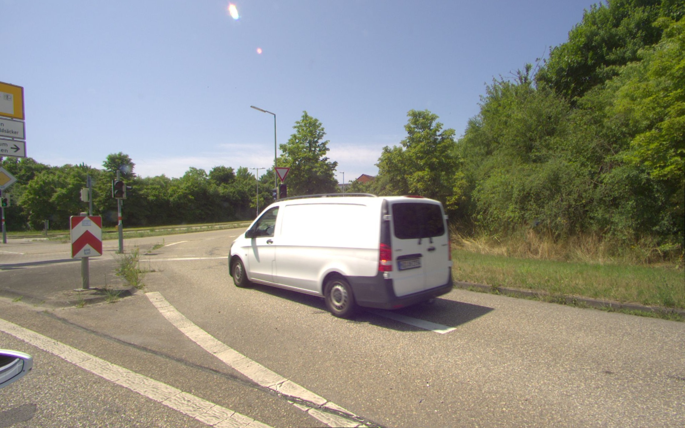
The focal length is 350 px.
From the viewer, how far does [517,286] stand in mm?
6986

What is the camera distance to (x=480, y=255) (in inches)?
507

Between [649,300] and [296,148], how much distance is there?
23.4 meters

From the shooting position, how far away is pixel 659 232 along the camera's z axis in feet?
35.8

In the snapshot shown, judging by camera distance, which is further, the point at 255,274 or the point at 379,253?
the point at 255,274

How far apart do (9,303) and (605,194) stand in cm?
1842

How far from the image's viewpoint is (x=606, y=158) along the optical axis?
554 inches

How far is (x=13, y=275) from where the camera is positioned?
8640mm

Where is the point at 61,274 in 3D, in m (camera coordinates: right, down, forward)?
(-7.02, 1.30, 8.72)

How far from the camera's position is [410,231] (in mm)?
4685

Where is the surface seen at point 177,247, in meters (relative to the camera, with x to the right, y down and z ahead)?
(-8.78, 1.37, 18.59)

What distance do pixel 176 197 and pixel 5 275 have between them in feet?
181

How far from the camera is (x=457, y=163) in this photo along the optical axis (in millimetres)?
16685

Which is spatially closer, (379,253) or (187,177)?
(379,253)

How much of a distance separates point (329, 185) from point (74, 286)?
21.5 m

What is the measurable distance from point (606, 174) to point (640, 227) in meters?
3.54

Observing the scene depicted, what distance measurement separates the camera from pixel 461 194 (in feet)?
51.5

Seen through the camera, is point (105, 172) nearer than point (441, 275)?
No

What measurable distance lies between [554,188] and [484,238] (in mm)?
3405

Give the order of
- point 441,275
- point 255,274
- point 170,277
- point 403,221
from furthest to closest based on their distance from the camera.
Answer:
point 170,277 → point 255,274 → point 441,275 → point 403,221

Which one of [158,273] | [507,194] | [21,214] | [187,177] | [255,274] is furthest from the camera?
[187,177]

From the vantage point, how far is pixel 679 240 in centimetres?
1023

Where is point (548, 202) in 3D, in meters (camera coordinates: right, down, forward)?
(7.43, -0.65, 12.68)
